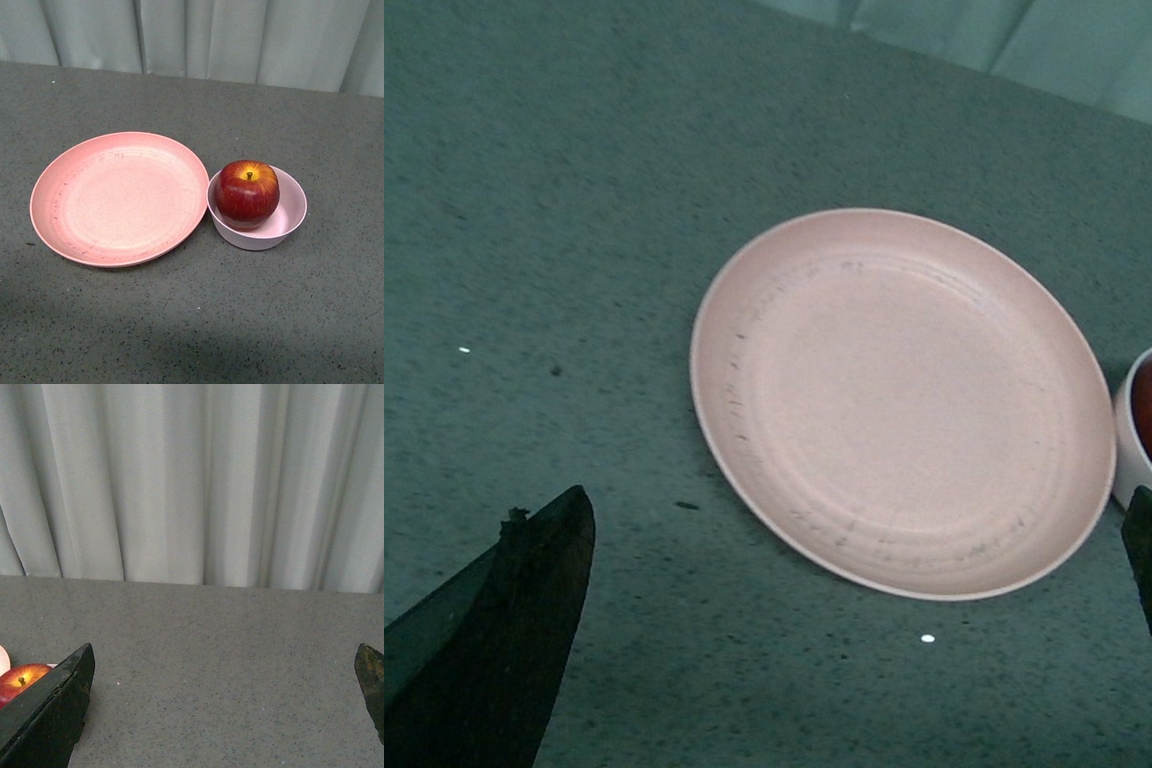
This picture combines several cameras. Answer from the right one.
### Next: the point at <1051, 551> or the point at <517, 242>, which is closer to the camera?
The point at <1051, 551>

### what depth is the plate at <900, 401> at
0.342 m

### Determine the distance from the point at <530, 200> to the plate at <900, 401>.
0.241 m

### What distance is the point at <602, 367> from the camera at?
0.327 m

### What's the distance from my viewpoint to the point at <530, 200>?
0.375 m

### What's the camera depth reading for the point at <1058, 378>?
0.361 m

